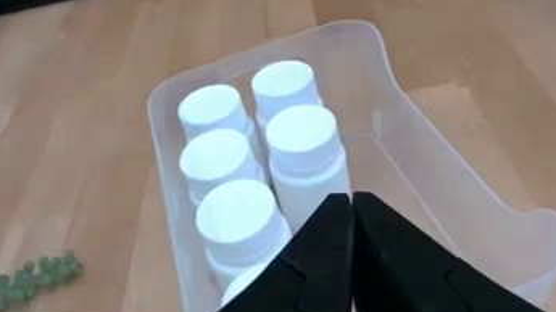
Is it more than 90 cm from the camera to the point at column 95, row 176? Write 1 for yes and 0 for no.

0

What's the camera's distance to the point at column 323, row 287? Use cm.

Roughly 6.7 cm from the viewpoint.

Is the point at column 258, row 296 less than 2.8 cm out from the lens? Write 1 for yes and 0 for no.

0

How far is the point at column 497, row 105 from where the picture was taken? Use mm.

It's about 351 mm away.

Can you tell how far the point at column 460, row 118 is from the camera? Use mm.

349 mm, roughly.

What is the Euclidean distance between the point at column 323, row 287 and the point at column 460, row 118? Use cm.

Somewhere around 30.9 cm.

